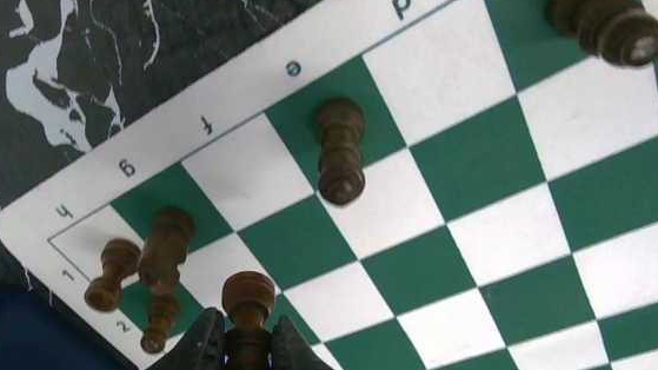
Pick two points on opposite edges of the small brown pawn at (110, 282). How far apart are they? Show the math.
Actual span ≈ 3.2 cm
Edges: (99, 310), (128, 240)
Span in the image = √((128 - 99)² + (310 - 240)²) = 76 px
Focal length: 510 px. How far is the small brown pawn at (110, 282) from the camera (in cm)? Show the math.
Distance from the camera = focal length × actual span / span in the image = 510 × 3.2 / 76 = 21.5 cm
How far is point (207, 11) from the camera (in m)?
0.157
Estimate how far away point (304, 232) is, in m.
0.204
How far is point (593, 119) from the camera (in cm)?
16.4
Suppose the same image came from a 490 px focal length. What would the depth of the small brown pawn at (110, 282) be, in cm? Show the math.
Distance from the camera = focal length × actual span / span in the image = 490 × 3.2 / 76 = 20.6 cm
